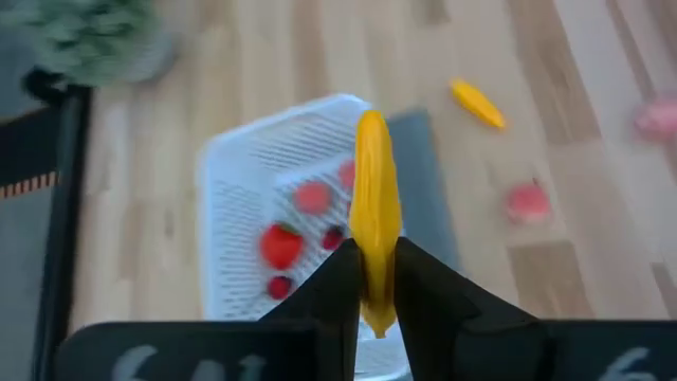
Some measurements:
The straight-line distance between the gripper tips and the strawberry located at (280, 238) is 7.8 inches.
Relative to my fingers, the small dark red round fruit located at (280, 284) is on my left.
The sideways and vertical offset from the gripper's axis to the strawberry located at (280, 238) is 2.5 inches left and 3.2 inches down.
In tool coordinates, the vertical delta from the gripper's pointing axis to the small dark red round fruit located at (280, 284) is 4.9 inches down.
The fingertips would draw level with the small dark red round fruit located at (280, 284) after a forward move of 6.4 inches.
